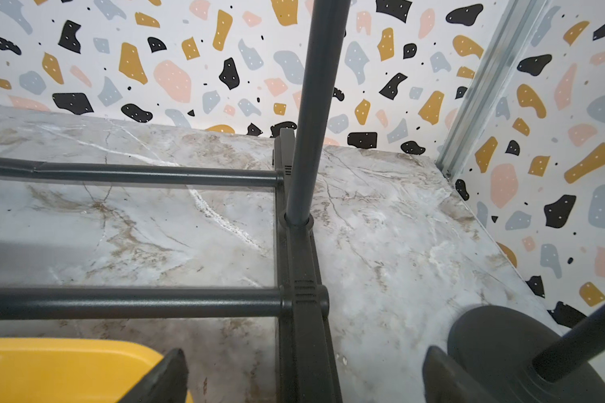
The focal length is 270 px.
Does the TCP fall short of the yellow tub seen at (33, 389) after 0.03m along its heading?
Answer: nope
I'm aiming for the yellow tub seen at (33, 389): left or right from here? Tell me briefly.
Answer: From the hand's current position, the yellow tub seen at (33, 389) is to the left.
